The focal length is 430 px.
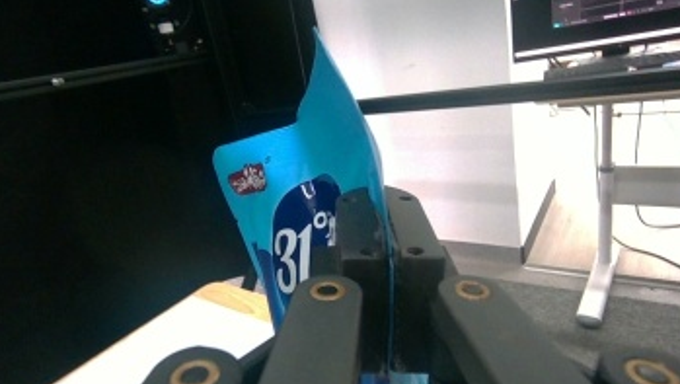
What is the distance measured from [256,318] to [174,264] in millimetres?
1057

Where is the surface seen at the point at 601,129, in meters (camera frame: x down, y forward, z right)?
(-0.204, 1.390, 0.858)

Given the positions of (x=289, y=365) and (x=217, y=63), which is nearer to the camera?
(x=289, y=365)

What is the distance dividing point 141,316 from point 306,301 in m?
1.57

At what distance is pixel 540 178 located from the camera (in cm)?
187.8

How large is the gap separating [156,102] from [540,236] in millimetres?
1637

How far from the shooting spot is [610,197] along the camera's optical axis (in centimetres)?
145.9

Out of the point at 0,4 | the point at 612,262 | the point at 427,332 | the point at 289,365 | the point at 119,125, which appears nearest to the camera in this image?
the point at 289,365

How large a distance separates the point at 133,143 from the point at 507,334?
1475mm

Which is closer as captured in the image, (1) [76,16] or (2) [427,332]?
(2) [427,332]

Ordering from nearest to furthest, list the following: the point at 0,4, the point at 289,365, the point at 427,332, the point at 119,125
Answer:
the point at 289,365, the point at 427,332, the point at 0,4, the point at 119,125

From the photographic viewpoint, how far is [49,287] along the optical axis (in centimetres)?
119.5

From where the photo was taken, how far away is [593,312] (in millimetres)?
1320

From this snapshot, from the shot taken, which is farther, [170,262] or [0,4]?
[170,262]

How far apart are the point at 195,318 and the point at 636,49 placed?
1489 millimetres

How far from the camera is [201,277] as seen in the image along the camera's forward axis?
159.6 centimetres

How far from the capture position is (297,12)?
1.36m

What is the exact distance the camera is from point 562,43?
1.39m

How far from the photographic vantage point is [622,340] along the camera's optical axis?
1.25 meters

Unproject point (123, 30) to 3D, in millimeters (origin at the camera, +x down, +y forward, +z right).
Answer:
(-509, 1330, -681)

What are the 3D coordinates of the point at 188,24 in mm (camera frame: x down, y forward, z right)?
(-548, 1388, -498)

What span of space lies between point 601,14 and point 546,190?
0.88 m

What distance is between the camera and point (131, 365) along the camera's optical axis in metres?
0.52
